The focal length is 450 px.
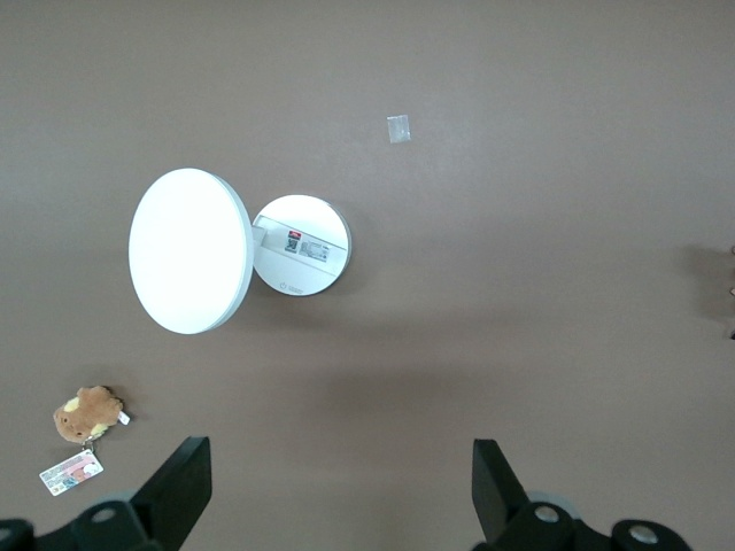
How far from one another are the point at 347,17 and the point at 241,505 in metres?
0.631

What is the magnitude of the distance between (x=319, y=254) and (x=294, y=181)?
0.096 m

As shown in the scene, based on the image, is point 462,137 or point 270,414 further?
point 270,414

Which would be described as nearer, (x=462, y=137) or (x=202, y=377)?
(x=462, y=137)

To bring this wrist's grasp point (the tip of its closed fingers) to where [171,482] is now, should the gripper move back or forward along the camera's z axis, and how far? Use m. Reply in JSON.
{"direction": "back", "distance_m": 0.042}

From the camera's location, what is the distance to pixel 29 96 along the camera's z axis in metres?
0.543

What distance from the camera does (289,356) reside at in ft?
1.858

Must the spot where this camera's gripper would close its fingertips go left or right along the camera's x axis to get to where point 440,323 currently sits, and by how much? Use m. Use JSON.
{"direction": "right", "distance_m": 0.096}

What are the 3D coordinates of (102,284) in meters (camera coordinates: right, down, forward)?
(-0.345, 0.005, 0.569)

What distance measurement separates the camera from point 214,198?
0.300 meters

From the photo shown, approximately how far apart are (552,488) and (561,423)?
0.089 meters

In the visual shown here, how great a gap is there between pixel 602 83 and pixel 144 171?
0.552 metres

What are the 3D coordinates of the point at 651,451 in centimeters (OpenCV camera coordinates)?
(35.2, 21.5, 55.4)

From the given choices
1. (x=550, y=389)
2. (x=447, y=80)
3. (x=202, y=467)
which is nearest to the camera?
(x=202, y=467)

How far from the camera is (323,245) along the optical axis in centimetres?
51.6

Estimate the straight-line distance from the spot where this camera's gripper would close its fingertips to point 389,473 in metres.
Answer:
0.457

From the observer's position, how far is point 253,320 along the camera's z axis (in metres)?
0.564

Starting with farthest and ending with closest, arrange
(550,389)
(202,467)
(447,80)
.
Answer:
(550,389), (447,80), (202,467)

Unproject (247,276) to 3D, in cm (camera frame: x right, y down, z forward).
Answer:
(-8.2, -0.3, 29.7)

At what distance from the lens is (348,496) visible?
587mm

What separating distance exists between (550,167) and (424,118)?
6.21 inches

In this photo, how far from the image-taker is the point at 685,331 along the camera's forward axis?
532mm

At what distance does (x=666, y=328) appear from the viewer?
53.3 cm

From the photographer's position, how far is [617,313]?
0.535m

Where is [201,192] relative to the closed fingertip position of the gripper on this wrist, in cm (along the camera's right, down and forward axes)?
(-10.6, -12.3, 14.0)

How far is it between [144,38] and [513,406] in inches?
25.00
